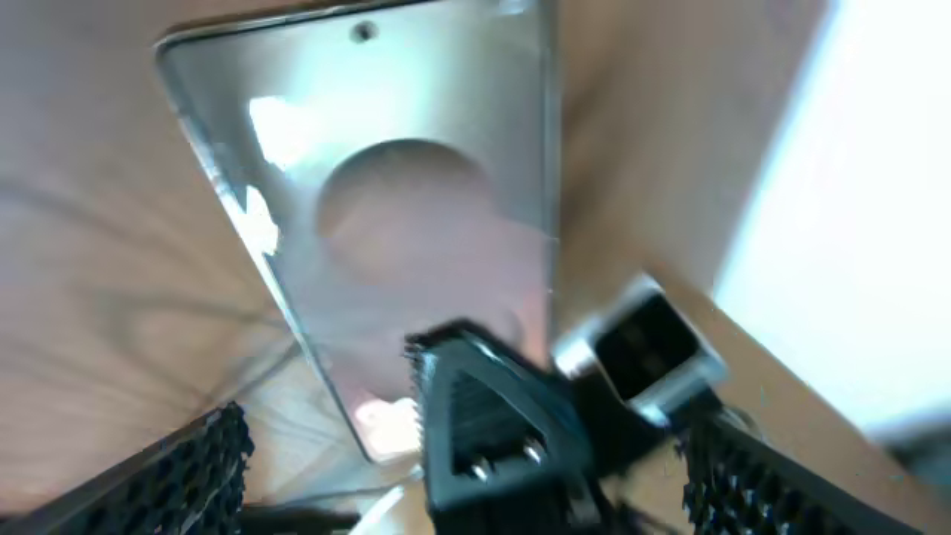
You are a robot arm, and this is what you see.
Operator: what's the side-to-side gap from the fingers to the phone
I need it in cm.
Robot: Left 5.4 cm
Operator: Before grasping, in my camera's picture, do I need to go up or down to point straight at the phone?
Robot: Up
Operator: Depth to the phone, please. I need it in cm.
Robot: 23.7 cm
